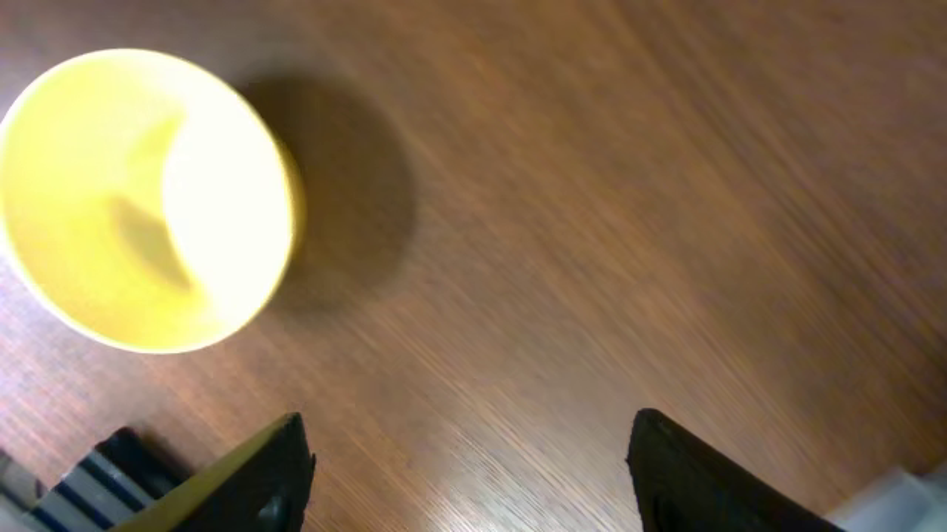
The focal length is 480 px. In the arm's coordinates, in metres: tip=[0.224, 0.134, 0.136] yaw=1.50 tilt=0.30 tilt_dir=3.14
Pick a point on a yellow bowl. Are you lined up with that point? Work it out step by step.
Yellow bowl: at (150, 222)
Where the gripper would land: (480, 289)
Gap right in the image ≈ -0.164 m
Gap up in the image ≈ 0.033 m
Image right, in the arm's axes = (cos(yaw), sin(yaw)) = (cos(1.50), sin(1.50)) = (0.071, 0.997)
Image up, in the arm's axes = (-sin(yaw), cos(yaw)) = (-0.997, 0.071)
Move = gap right × image right + gap up × image up = -0.164 × (0.071, 0.997) + 0.033 × (-0.997, 0.071) = (-0.045, -0.161) m
New position = tip + move = (0.224, 0.134) + (-0.045, -0.161) = (0.179, -0.027) m
Distance to move = √((-0.045)² + (-0.161)²) = 0.167 m
Lined up (within 0.02 m)? 0.167 ≥ 0.02, so no
